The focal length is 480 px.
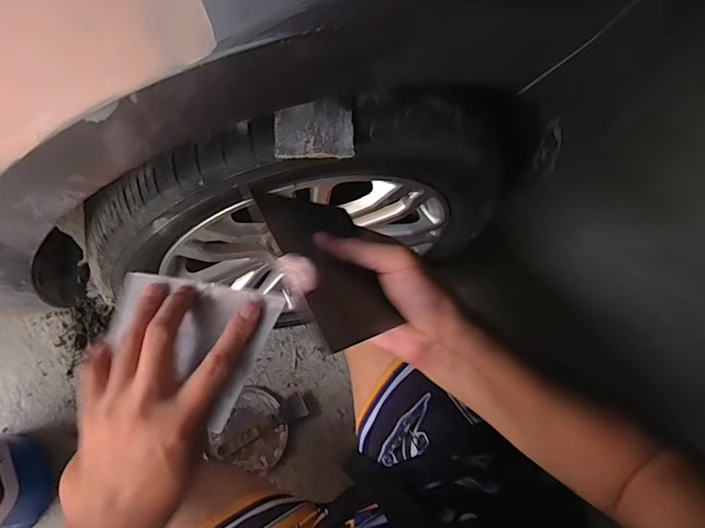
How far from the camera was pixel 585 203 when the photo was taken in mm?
1007

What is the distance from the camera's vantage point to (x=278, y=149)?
423 millimetres

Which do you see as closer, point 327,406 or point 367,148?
point 367,148

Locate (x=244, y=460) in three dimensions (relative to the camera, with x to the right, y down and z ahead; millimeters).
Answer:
(-188, 333, 812)

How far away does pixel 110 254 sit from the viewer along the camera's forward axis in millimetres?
513

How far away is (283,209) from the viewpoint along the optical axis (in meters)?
0.36

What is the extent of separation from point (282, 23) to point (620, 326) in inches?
40.41

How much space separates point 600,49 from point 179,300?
3.103 ft

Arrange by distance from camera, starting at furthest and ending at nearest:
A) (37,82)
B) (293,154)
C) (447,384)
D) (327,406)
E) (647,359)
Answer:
1. (647,359)
2. (327,406)
3. (293,154)
4. (447,384)
5. (37,82)

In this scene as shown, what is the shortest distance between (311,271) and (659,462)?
119.0cm

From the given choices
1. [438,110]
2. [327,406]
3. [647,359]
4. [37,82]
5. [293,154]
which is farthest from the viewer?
[647,359]

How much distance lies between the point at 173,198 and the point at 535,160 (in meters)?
0.48

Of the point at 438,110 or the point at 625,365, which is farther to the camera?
the point at 625,365

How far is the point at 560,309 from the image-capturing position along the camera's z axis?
1.11 meters

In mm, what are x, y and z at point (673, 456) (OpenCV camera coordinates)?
(686, 415, 1143)

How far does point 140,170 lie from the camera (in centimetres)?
45.2

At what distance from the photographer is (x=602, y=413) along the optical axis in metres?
1.18

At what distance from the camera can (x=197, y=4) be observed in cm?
26.5

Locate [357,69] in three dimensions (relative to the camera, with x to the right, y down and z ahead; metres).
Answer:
(0.003, -0.186, 0.456)

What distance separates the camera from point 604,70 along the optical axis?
0.97 metres

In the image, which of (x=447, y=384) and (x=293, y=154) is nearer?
(x=447, y=384)

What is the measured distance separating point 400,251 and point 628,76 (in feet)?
2.80

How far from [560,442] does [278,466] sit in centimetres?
54.7
